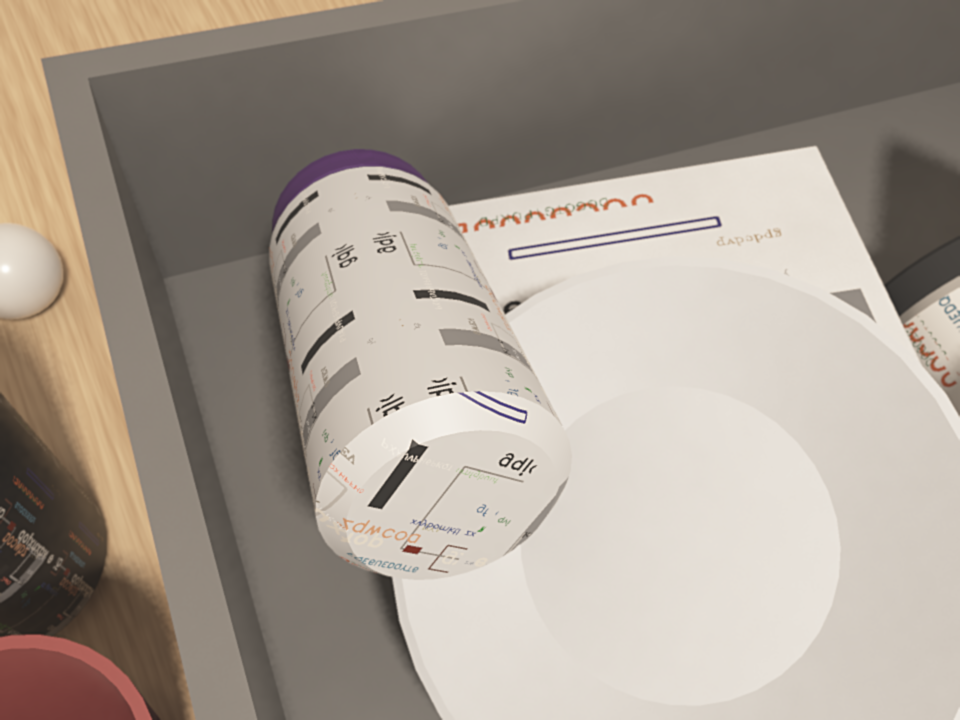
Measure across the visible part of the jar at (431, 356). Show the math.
True size: about 5.9 cm
Opposite edges: (292, 382), (518, 341)
Apparent size = sqrt((518 - 292)^2 + (382 - 341)^2) = 230 px
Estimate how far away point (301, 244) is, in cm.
24.3
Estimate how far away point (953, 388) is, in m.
0.332
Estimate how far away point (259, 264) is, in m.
0.387
